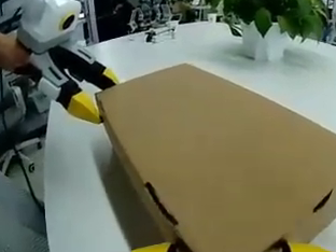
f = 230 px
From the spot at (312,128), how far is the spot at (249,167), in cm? 7.2 cm
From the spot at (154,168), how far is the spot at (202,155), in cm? 3.4 cm
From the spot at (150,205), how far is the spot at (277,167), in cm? 8.7 cm
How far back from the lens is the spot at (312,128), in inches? Around 6.1 in.
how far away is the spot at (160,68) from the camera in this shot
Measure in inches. Looks like 27.1 in.
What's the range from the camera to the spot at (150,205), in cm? Approximately 14.5 cm.
